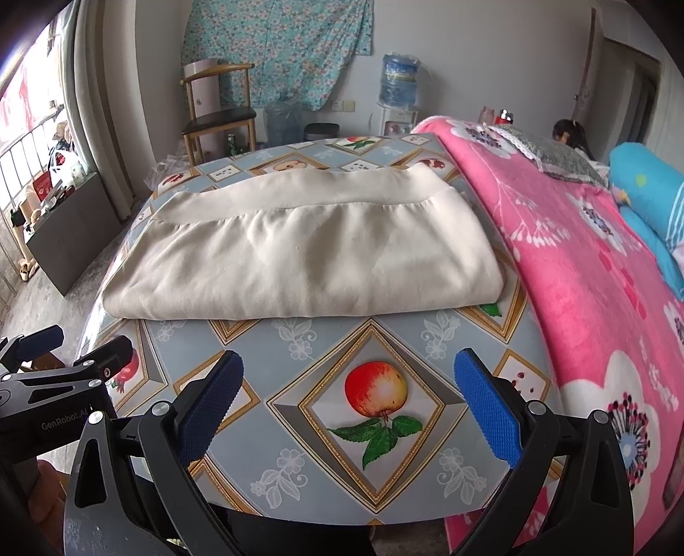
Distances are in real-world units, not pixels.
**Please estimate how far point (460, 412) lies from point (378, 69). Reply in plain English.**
Measured point to point, point (460, 412) and point (378, 69) are 202 cm apart.

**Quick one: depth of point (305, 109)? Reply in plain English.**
Along the camera's viewing axis, point (305, 109) is 157 cm out.

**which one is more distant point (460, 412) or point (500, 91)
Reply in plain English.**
Comparing how far point (460, 412) and point (500, 91) are from the camera, the farther is point (500, 91).

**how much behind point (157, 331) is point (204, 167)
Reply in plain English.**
In this image, point (204, 167) is behind point (157, 331) by roughly 27 cm.

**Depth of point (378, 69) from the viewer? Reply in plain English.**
The distance between the lens and point (378, 69) is 141 cm.

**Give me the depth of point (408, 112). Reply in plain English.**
In camera coordinates, point (408, 112) has a depth of 149 cm.

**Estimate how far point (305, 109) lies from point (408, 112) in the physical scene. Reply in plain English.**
The distance separating point (408, 112) and point (305, 109) is roughly 72 cm.

